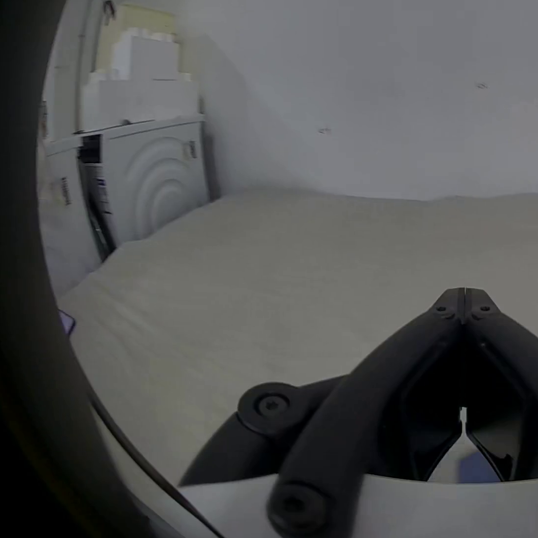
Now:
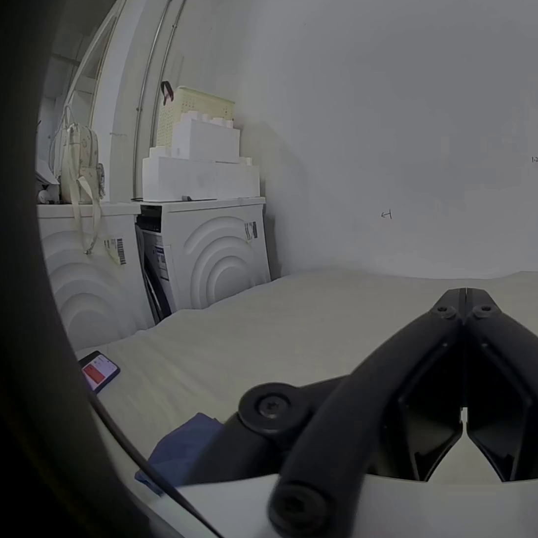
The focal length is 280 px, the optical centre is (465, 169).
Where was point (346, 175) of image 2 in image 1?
[286, 89]
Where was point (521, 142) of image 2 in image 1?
[468, 67]
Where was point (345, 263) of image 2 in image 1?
[282, 180]
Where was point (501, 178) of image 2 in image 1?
[443, 101]
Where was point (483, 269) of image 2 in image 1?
[418, 190]
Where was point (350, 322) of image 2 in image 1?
[284, 240]
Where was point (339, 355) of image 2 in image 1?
[273, 273]
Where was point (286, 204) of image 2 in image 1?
[224, 120]
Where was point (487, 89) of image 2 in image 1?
[441, 9]
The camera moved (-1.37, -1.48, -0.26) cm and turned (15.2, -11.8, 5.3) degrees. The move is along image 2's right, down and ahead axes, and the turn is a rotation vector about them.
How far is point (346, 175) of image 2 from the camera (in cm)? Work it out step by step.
Match in image 1: (286, 89)
Lens distortion: too large to triangulate
Depth by eye ≈ 118.3 cm
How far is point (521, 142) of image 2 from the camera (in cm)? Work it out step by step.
Match in image 1: (468, 67)
Lens distortion: small
Without the rotation = (468, 67) rotated by (-15.2, 11.8, -5.3) degrees = (519, 142)
Disparity in x = 519 - 521 = -2 px, too small to triangulate
Depth by eye ≈ 114.8 cm
